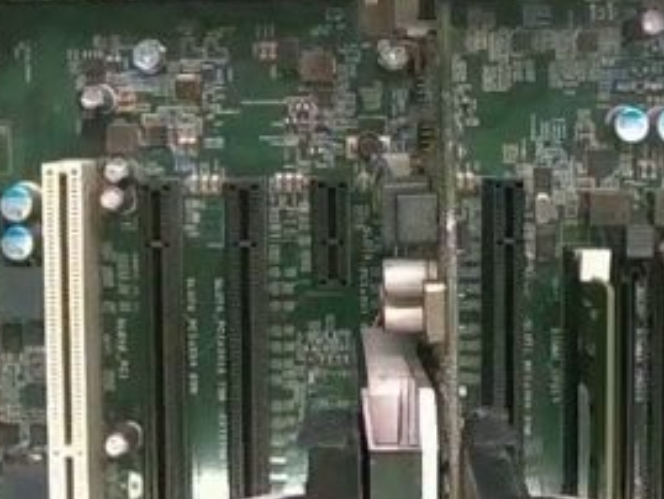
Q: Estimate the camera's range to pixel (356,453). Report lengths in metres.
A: The depth is 0.136 m.
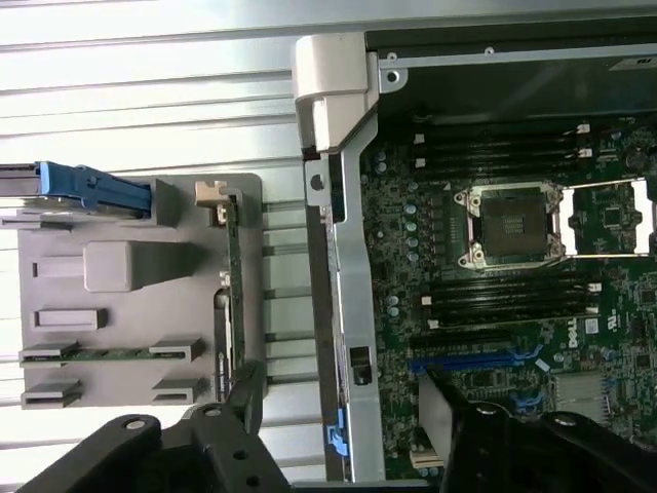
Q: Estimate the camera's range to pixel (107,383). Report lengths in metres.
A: The depth is 0.362 m.
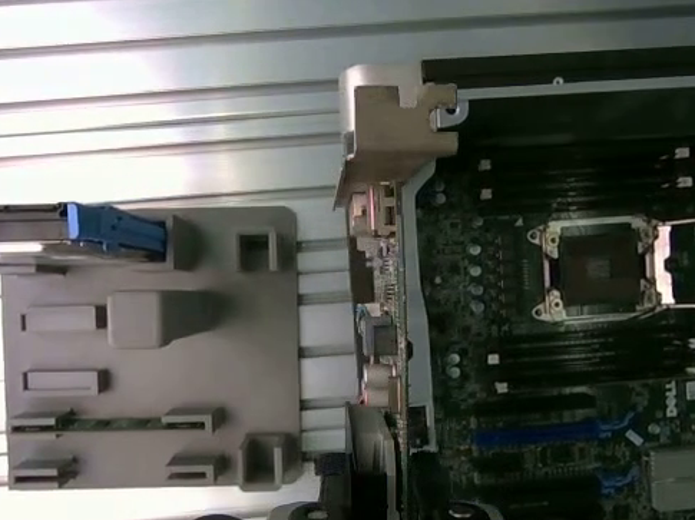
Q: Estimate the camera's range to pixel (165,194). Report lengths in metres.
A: The depth is 0.434 m.
